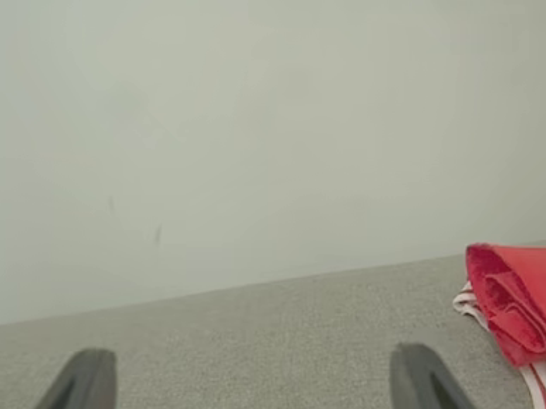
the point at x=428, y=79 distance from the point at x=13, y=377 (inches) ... 15.4
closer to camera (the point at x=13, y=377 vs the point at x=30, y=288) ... point at x=13, y=377
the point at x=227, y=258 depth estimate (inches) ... 24.7
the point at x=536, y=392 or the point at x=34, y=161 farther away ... point at x=34, y=161
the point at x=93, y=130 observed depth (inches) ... 23.8
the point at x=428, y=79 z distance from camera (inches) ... 23.0
